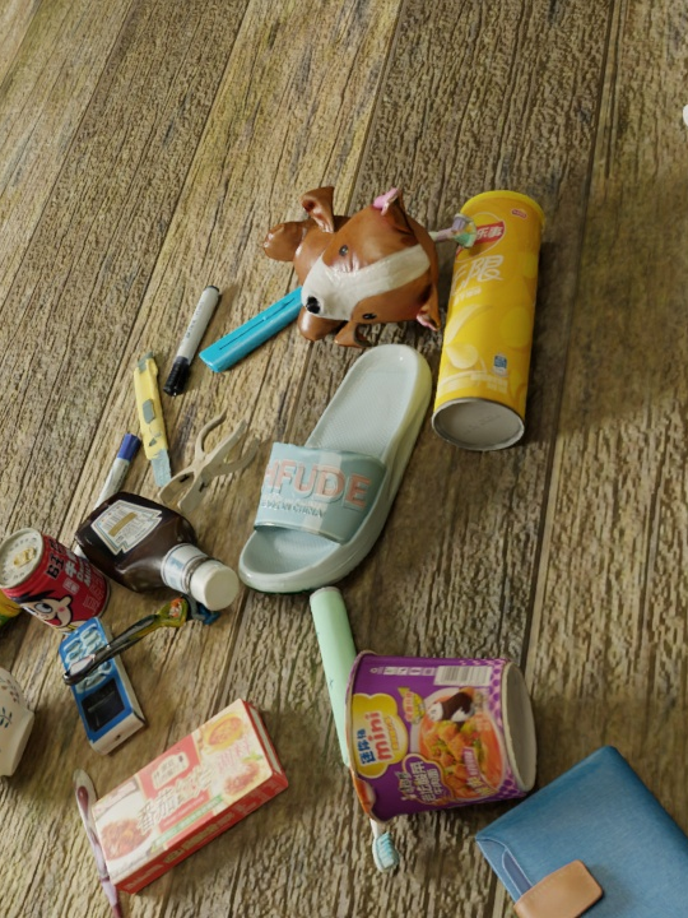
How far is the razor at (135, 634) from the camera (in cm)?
98.1
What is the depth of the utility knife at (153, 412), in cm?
116.2
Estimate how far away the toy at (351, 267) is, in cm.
99.8
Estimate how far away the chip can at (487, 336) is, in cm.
93.2
